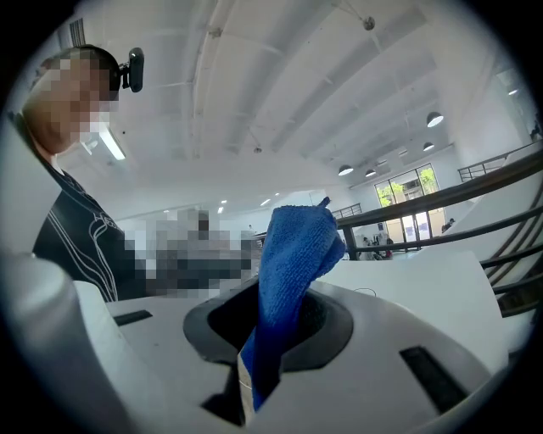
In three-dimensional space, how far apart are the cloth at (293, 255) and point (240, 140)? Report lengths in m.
around 4.0 m
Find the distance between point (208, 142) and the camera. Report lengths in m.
around 2.9 m
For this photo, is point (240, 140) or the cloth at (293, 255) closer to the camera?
the cloth at (293, 255)
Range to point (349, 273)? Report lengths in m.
around 0.6 m
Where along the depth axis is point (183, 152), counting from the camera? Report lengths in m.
around 2.7 m
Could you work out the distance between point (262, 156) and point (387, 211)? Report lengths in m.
around 4.1 m
